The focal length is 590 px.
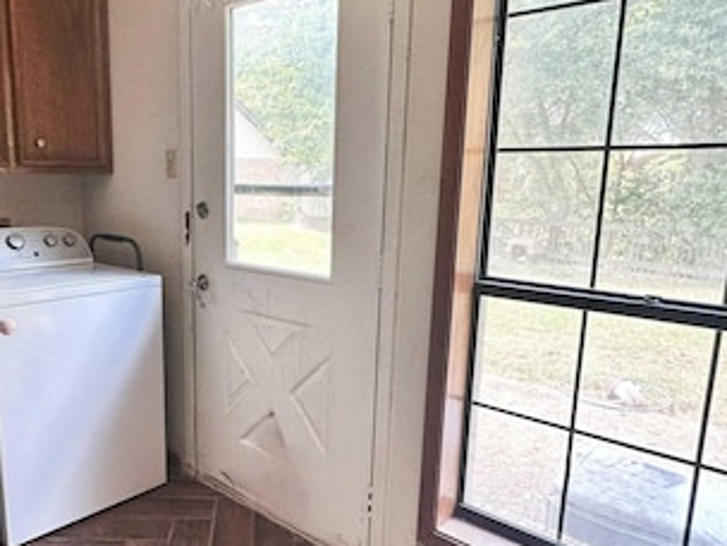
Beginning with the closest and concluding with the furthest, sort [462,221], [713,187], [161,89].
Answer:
[713,187] → [462,221] → [161,89]

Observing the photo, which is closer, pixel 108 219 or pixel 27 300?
pixel 27 300

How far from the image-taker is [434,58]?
1.60 meters

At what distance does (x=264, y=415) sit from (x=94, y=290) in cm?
75

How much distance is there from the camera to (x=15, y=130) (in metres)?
2.08

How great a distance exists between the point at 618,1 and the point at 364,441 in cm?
131

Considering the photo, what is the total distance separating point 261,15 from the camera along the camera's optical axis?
1.93m

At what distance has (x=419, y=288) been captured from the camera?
1.68 m

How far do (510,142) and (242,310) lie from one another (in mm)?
1056

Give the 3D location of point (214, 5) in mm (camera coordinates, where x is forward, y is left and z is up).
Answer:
(2019, 543, 923)

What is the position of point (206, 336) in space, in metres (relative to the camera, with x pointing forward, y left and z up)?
(2.22, 0.64, -0.25)

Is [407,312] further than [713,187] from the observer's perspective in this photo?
Yes

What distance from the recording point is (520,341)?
1634mm

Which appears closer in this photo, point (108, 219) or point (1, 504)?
point (1, 504)

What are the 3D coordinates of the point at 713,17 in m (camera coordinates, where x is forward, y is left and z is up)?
(1.34, -0.67, 0.51)

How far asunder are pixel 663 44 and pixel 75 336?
1.84 meters

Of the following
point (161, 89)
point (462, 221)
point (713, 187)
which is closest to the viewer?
point (713, 187)

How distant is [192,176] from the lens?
215 cm

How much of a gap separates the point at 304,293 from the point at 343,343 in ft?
0.69

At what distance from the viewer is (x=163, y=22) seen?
85.4 inches

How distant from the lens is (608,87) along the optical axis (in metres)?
1.46

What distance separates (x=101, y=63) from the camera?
2.34 metres

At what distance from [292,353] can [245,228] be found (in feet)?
1.56
